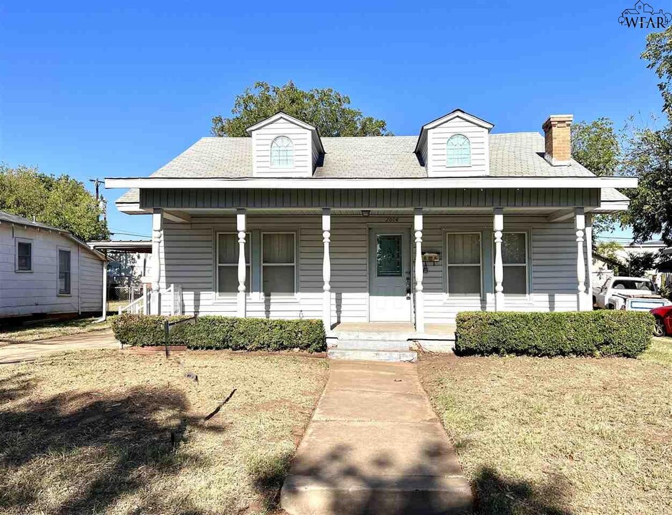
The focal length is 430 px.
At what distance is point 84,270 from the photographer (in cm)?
1659

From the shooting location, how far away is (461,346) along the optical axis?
25.5ft

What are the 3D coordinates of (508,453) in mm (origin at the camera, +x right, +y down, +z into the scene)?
(1420, 1617, 3559)

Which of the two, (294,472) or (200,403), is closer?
(294,472)

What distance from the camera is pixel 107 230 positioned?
3045 centimetres

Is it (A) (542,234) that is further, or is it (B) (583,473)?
(A) (542,234)

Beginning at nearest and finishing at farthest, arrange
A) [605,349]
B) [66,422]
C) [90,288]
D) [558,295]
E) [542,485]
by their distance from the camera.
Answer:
[542,485] < [66,422] < [605,349] < [558,295] < [90,288]

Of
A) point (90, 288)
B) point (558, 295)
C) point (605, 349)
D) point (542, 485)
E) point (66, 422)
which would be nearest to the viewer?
point (542, 485)

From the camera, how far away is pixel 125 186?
8.52 m

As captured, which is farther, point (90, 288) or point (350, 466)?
point (90, 288)

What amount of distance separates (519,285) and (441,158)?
362cm

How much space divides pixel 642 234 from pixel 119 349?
2213 centimetres

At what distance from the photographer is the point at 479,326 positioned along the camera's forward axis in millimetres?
7711

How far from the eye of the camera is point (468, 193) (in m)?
8.81

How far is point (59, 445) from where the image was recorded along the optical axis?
3.71 metres

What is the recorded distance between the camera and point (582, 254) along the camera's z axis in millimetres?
8695

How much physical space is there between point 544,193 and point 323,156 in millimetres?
5319

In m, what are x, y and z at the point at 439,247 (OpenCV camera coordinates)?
(2.49, -0.25, 10.45)

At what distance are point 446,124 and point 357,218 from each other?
115 inches

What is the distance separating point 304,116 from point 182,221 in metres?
18.1

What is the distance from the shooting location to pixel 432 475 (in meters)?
3.20

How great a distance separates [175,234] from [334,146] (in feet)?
15.9

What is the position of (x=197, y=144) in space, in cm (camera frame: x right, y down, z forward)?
(-381, -309, 1187)
